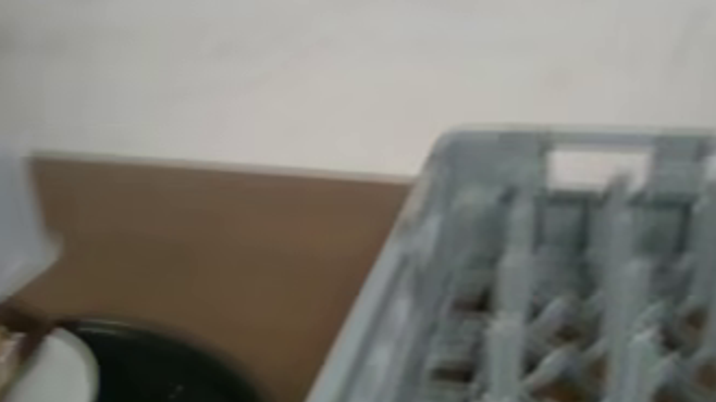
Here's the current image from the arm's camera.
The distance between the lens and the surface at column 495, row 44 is 0.59 meters.
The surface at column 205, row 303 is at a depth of 0.49 meters.
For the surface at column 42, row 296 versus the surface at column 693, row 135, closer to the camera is the surface at column 693, row 135.
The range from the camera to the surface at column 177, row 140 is 0.74 meters.
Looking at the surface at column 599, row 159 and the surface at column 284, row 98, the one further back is the surface at column 284, row 98.
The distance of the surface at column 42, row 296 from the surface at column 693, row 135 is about 0.46 meters.
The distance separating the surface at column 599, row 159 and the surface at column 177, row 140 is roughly 0.45 meters.
